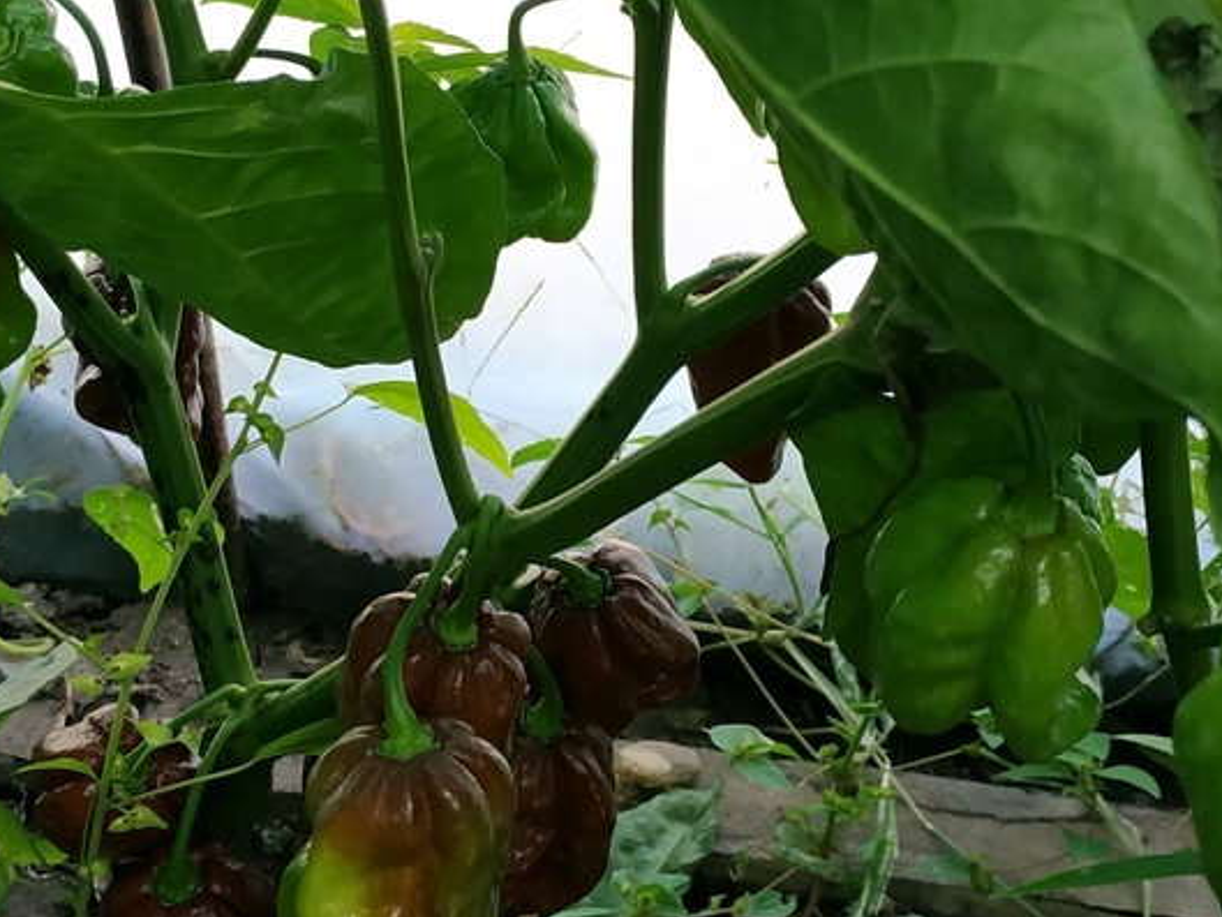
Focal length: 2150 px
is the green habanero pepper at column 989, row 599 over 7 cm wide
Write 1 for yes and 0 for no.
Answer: 0
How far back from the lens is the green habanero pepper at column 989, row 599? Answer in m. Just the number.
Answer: 0.335
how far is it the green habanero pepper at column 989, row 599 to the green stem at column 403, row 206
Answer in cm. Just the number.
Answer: 11.0
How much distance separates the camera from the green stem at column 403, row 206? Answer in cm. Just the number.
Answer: 33.6
